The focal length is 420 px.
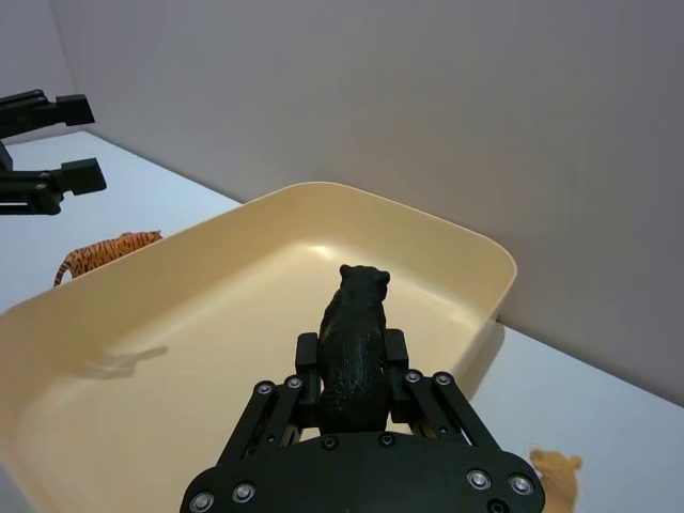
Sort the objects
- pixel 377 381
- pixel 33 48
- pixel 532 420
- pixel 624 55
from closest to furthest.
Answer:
1. pixel 377 381
2. pixel 624 55
3. pixel 532 420
4. pixel 33 48

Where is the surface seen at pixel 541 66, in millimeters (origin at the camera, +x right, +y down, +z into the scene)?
(146, -141, 309)

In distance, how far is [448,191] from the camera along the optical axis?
0.396 metres

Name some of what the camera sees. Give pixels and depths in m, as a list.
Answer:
- panther (355,322): 0.163 m
- tan toy (556,470): 0.223 m

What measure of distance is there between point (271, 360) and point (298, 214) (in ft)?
0.579

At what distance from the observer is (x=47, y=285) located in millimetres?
432

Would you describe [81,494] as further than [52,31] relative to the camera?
No

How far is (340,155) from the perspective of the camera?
0.451m

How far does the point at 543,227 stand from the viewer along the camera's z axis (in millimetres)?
358

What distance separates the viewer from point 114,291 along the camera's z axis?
0.328 metres

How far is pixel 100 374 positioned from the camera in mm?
328

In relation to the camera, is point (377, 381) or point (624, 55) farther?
point (624, 55)

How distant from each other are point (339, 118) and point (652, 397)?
38.1 cm

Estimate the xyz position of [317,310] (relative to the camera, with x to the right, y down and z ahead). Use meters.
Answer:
(-0.025, 0.052, 0.409)

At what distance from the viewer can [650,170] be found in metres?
0.298

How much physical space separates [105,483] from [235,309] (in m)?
0.172

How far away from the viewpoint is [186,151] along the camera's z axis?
60.4 centimetres

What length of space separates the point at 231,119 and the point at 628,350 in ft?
1.607
